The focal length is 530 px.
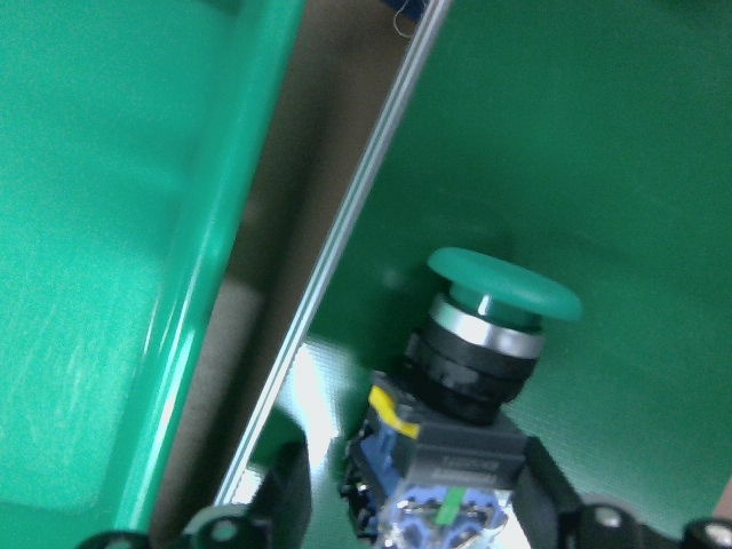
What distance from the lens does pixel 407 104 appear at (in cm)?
13.5

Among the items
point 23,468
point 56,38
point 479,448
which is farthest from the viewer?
point 23,468

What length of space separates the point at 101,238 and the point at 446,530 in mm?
150

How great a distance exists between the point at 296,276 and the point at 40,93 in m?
0.107

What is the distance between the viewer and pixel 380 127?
0.457 feet

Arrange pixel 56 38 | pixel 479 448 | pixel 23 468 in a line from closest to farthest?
pixel 479 448 < pixel 56 38 < pixel 23 468

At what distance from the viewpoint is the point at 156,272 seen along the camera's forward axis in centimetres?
19.4

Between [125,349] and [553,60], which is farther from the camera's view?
[125,349]

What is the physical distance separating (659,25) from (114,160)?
6.95 inches

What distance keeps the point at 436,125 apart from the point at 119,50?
0.384 ft

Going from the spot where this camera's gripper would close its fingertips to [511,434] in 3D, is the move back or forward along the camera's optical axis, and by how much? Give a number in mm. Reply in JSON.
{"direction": "back", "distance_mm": 28}

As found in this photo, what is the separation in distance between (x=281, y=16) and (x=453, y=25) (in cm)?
6.1

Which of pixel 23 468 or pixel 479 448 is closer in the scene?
pixel 479 448

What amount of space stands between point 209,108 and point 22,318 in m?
0.101

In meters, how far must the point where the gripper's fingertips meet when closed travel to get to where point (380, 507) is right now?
0.033

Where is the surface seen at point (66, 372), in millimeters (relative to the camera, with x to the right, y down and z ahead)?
(-113, 37, 194)

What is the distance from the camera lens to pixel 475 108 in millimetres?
139

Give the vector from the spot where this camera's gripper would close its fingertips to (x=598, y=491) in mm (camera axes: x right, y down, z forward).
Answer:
(61, 10, 7)

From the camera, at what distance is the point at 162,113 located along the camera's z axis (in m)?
0.186

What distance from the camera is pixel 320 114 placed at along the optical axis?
0.651 ft

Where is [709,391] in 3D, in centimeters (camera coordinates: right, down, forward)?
(10.8, 3.9, 16.9)

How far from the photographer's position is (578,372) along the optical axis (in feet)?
0.522

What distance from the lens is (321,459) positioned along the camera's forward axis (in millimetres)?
150

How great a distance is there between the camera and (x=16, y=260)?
18.4cm

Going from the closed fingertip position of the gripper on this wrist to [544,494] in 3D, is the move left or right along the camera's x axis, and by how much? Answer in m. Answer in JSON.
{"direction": "right", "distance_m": 0.028}

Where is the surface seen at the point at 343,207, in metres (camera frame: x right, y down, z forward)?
(-0.008, -0.017, 0.140)

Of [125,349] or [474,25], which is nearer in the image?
[474,25]
